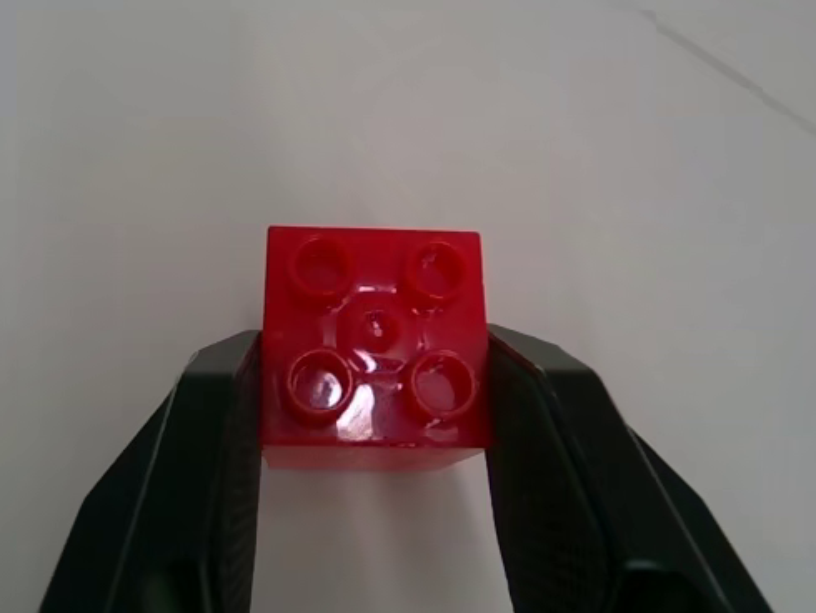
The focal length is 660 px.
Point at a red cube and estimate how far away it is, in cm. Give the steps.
Position in the image: (373, 347)
Endpoints: (262, 347), (487, 347)
Apparent size = 487 - 262 = 225 px
Actual size ≈ 3.1 cm
Distance = focal length · actual size / apparent size = 660 · 3.1 / 225 = 9.1 cm
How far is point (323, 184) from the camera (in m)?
0.145
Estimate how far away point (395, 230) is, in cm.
9.4
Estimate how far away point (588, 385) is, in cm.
7.2
